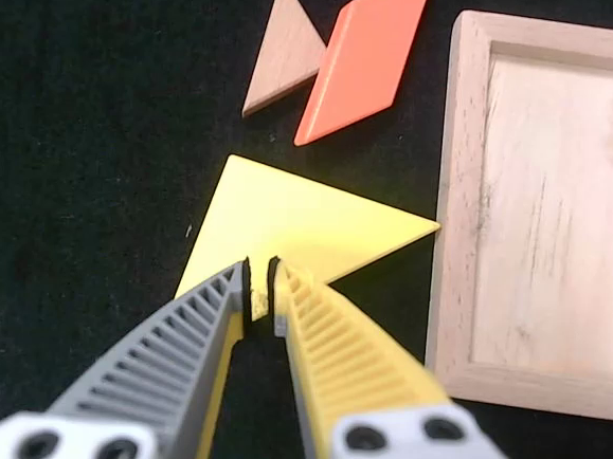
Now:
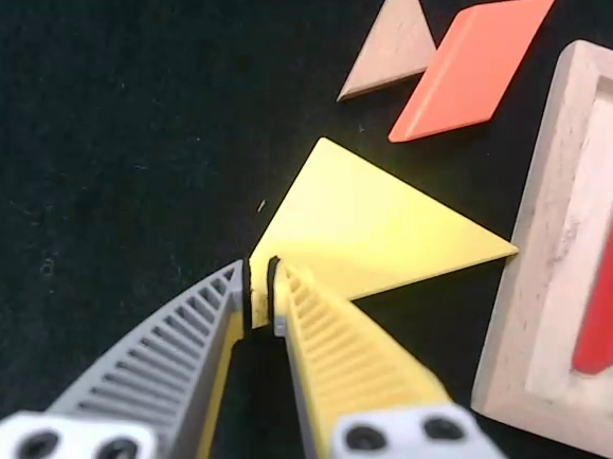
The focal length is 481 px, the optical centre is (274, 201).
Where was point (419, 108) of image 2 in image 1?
[315, 109]
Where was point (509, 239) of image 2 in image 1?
[433, 216]
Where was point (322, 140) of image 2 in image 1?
[231, 157]
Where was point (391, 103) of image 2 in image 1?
[293, 110]
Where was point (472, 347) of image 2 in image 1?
[415, 327]
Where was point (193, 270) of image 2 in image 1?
[133, 306]
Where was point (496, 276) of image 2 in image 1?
[427, 254]
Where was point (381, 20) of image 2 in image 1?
[269, 33]
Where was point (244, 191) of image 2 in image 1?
[169, 221]
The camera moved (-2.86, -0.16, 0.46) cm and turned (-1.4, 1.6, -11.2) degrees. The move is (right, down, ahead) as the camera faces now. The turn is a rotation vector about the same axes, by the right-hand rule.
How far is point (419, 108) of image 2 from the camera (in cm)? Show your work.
In image 1: (315, 109)
Lens distortion: small
Corrected for the turn = (315, 109) rotated by (1.4, -1.6, 11.2) degrees = (320, 106)
Parallax in x = 320 - 419 = -99 px
Pixels from centre = 320 - 274 = 46 px
Depth = (focal length · move right - pixels from centre · move ahead) / parallax = (481 · (-2.86) - 46 · 0.46) / (-99) = (-1375.66 - 21.16) / (-99) = -1396.82 / (-99) = 14.1 cm
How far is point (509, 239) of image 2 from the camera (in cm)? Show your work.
In image 1: (433, 216)
Lens distortion: small
Corrected for the turn = (433, 216) rotated by (1.4, -1.6, 11.2) degrees = (413, 233)
Parallax in x = 413 - 509 = -96 px
Pixels from centre = 413 - 274 = 139 px
Depth = (focal length · move right - pixels from centre · move ahead) / parallax = (481 · (-2.86) - 139 · 0.46) / (-96) = (-1375.66 - 63.94) / (-96) = -1439.6 / (-96) = 15.0 cm
